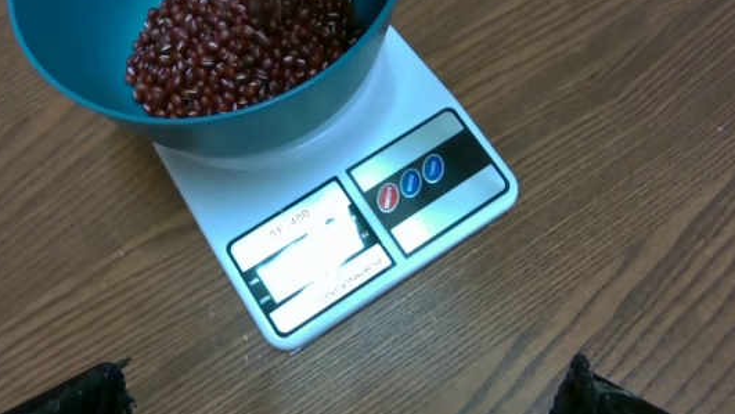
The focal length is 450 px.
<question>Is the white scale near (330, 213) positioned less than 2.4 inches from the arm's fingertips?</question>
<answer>no</answer>
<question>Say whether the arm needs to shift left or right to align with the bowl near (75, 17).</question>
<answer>left</answer>
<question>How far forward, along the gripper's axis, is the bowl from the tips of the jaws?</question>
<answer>approx. 6.4 inches</answer>
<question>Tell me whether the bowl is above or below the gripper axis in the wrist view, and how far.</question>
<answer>2.8 inches up</answer>
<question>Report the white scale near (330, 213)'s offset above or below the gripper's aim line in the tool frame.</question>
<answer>0.9 inches down</answer>
